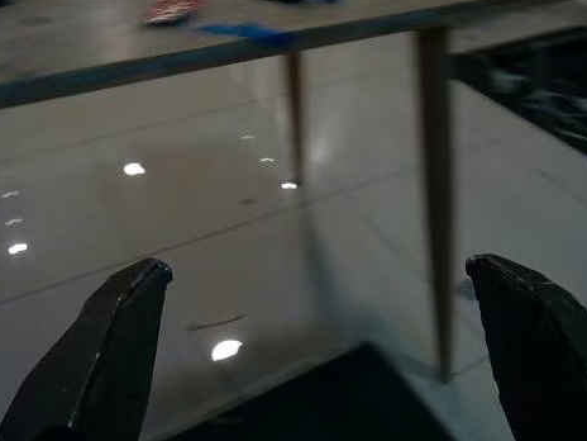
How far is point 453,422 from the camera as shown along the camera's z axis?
90.4cm

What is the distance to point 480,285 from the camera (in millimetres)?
112

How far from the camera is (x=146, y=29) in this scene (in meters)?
0.395

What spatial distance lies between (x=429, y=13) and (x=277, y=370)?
0.706 m

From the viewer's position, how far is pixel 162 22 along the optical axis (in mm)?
404

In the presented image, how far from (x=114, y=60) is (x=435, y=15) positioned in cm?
27.9

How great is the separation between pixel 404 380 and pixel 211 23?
759 mm

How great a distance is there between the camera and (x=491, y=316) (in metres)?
0.100

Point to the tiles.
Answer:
[133, 170]

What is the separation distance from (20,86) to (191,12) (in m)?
0.157

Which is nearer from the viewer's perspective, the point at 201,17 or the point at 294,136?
the point at 201,17

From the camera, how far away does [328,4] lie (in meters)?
0.446

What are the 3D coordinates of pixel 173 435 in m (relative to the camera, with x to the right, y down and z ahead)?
(-0.201, 0.360, 0.870)

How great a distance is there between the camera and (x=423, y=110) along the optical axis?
68.2 cm

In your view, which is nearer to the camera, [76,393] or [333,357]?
[76,393]

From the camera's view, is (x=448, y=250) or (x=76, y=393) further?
(x=448, y=250)

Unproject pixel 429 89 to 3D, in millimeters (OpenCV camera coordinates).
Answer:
(173, -167, 655)

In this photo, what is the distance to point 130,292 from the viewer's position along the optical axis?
93 mm
